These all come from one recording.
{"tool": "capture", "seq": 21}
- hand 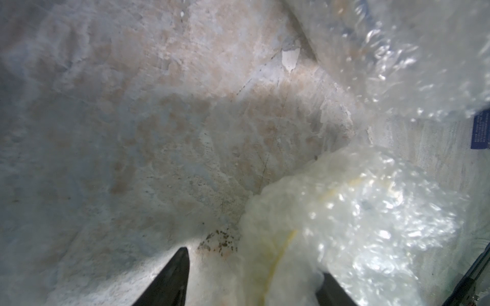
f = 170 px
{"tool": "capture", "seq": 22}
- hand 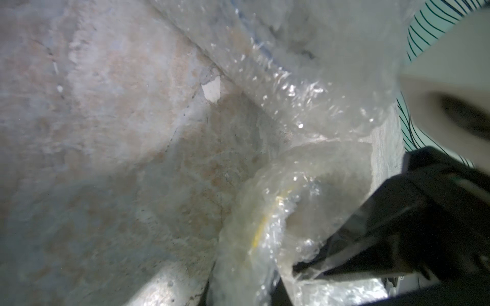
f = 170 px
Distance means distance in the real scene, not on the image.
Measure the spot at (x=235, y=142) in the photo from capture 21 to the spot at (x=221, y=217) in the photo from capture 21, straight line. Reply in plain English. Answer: Roughly 2.0 inches.
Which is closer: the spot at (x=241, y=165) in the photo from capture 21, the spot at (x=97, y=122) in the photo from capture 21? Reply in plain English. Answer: The spot at (x=97, y=122) in the photo from capture 21 is in front.
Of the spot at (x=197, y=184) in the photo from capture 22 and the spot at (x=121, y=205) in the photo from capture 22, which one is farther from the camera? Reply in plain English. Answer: That would be the spot at (x=197, y=184) in the photo from capture 22.
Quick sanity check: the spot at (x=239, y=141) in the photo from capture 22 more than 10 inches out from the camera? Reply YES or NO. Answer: NO
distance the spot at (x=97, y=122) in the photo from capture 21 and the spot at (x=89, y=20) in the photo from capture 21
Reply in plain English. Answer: Approximately 1.8 inches.
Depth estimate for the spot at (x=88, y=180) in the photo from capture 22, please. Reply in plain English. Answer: About 3.2 inches from the camera.
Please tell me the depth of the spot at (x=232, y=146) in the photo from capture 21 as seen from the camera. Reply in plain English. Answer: The spot at (x=232, y=146) in the photo from capture 21 sits about 4.7 inches away.
